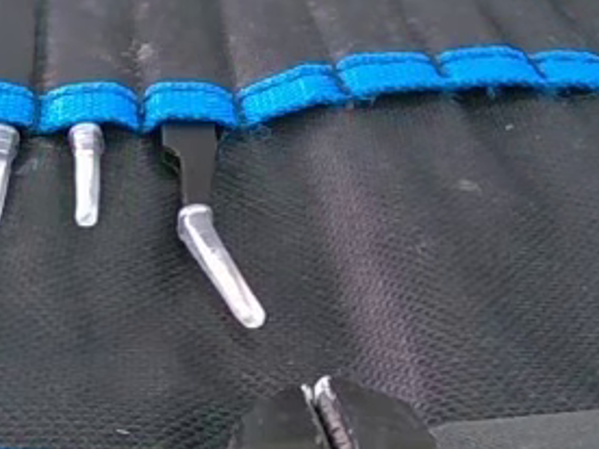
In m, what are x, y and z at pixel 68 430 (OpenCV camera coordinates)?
(-0.028, 0.025, 0.100)

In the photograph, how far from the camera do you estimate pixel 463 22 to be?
172mm

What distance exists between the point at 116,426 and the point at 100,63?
80 millimetres

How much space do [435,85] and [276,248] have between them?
1.86 inches

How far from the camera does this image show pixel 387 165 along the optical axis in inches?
5.41

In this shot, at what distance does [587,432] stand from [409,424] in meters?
0.037

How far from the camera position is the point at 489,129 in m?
0.151

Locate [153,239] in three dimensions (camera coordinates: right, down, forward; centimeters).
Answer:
(-2.2, 0.2, 12.9)

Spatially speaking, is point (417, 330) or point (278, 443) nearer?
point (278, 443)

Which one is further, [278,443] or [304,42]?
[304,42]

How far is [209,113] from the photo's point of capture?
145 millimetres

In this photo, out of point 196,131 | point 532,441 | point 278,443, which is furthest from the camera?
point 196,131

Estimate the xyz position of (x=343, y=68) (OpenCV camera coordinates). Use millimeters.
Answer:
(8, -27, 156)

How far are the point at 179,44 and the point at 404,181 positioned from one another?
57 millimetres

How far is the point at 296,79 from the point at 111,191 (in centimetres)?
3.9

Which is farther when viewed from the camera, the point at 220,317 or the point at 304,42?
the point at 304,42

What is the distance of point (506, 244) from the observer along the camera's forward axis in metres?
0.128

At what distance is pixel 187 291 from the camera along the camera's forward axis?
121 mm

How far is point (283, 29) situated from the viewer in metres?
0.170

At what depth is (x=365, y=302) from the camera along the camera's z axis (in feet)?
0.387

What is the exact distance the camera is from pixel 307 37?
16.8cm

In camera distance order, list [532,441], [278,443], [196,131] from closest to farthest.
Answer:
[278,443], [532,441], [196,131]
